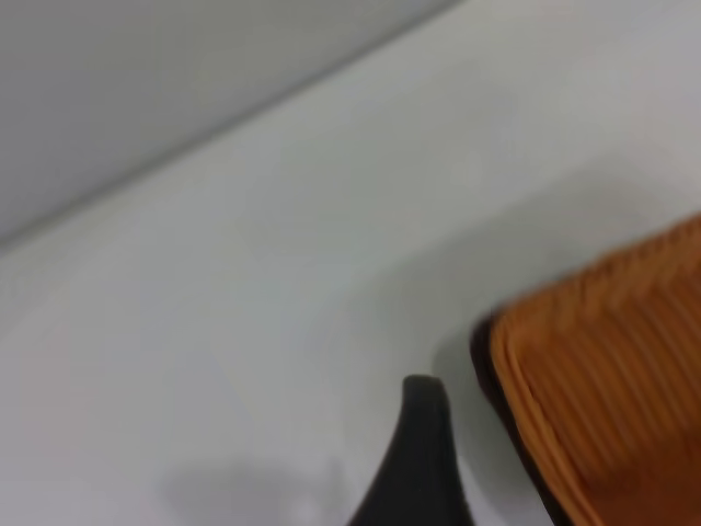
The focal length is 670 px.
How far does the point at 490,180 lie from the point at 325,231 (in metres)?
0.172

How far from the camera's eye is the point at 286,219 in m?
0.632

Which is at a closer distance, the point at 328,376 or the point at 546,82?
the point at 328,376

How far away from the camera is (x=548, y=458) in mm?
458

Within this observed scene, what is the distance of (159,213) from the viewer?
625mm

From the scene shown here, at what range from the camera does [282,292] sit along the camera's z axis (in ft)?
1.999

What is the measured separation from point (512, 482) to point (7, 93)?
0.498 meters

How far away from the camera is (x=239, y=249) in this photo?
61.9 cm

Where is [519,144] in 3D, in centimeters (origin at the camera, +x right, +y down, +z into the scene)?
(16.3, -12.8, 67.8)

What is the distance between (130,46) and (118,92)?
0.159ft

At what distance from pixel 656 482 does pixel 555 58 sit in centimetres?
43.4

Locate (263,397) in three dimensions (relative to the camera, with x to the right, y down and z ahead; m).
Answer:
(-0.081, 0.109, 0.578)

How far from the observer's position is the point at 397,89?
0.687 metres

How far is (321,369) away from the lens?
0.590m

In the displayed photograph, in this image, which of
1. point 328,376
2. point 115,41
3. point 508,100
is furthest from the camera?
point 508,100

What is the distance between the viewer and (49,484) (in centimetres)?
54.3

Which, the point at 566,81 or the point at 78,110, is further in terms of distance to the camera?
the point at 566,81
